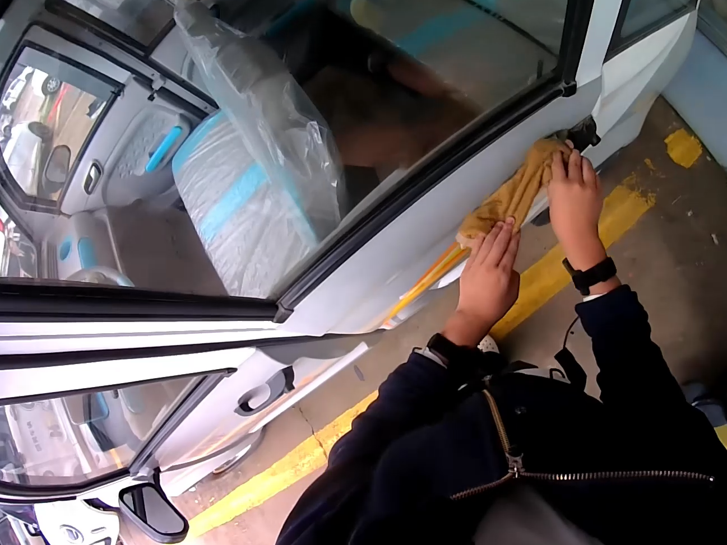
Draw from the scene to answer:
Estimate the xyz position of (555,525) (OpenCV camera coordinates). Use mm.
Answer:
(112, 147, 139)

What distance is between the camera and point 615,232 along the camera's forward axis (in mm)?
1142

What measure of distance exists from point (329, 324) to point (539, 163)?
415 mm

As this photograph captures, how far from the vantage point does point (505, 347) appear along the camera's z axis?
1.253 metres

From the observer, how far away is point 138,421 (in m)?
0.767

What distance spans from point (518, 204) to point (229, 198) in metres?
0.870

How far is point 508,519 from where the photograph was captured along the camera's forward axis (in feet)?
0.512

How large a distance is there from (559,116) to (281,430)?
1632 mm

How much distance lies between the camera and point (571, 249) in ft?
1.268

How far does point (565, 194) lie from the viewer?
383mm

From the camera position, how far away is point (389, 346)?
145.0 cm

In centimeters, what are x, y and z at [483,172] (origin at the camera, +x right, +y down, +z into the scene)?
(19.0, -16.6, 52.1)

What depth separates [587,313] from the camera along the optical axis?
1.273ft

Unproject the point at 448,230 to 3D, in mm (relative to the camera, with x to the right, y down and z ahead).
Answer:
(142, -73, 569)

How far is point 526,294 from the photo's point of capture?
122.4 centimetres

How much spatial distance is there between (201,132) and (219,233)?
17.17 inches

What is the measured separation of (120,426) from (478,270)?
38.03 inches

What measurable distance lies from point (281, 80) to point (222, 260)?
682 millimetres
